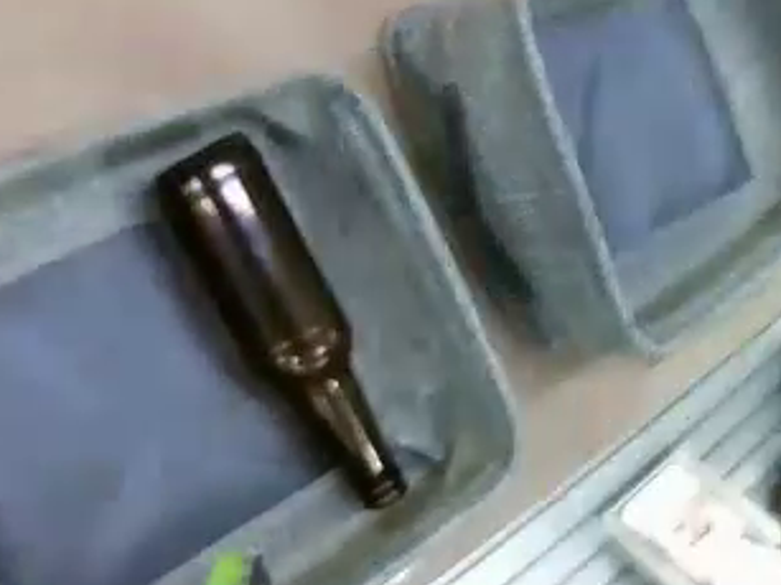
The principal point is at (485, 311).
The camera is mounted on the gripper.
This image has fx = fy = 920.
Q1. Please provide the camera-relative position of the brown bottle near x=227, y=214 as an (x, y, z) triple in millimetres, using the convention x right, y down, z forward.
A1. [-118, -43, 402]

